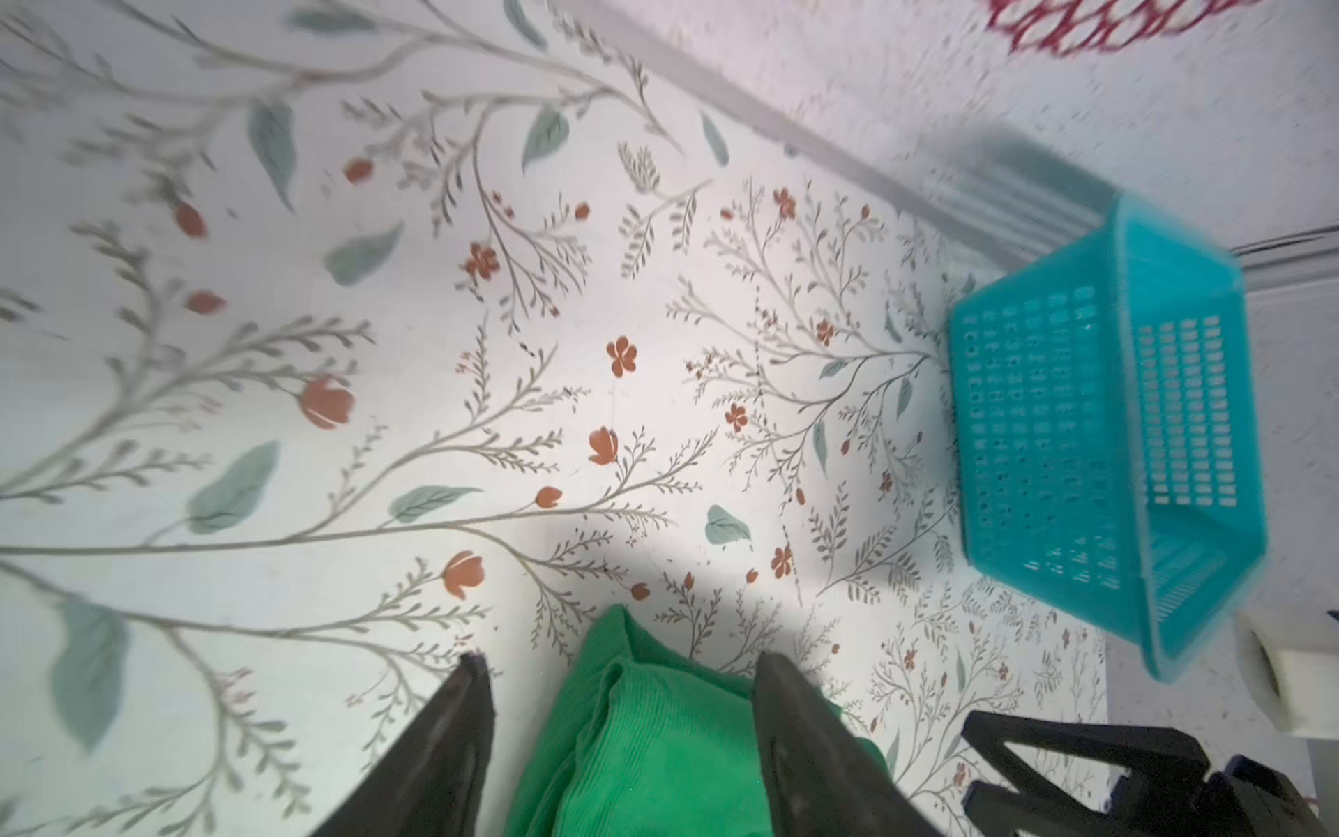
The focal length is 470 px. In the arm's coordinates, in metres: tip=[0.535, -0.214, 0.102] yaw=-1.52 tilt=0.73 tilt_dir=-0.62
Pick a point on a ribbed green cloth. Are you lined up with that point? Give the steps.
Ribbed green cloth: at (644, 762)
Going straight down, the gripper lands at: (499, 575)
Error right in the picture ≈ 0.037 m
Error up in the picture ≈ -0.051 m
Picture right, in the arm's axes = (cos(yaw), sin(yaw)) = (cos(-1.52), sin(-1.52)) = (0.051, -0.999)
Picture up, in the arm's axes = (-sin(yaw), cos(yaw)) = (0.999, 0.051)
Move = error right × picture right + error up × picture up = 0.037 × (0.051, -0.999) + (-0.051) × (0.999, 0.051) = (-0.049, -0.040) m
New position = tip + move = (0.535, -0.214) + (-0.049, -0.040) = (0.486, -0.254) m
Distance to move = √((-0.049)² + (-0.040)²) = 0.063 m
Lined up (within 0.02 m)? 0.063 ≥ 0.02, so no
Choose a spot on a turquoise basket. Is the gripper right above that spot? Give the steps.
Turquoise basket: at (1113, 501)
Going straight down, the gripper lands at: (499, 575)
Error right in the picture ≈ 0.319 m
Error up in the picture ≈ 0.020 m
Picture right, in the arm's axes = (cos(yaw), sin(yaw)) = (cos(-1.52), sin(-1.52)) = (0.051, -0.999)
Picture up, in the arm's axes = (-sin(yaw), cos(yaw)) = (0.999, 0.051)
Move = error right × picture right + error up × picture up = 0.319 × (0.051, -0.999) + 0.020 × (0.999, 0.051) = (0.036, -0.318) m
New position = tip + move = (0.535, -0.214) + (0.036, -0.318) = (0.571, -0.532) m
Distance to move = √(0.036² + (-0.318)²) = 0.320 m
Lined up (within 0.02 m)? 0.320 ≥ 0.02, so no
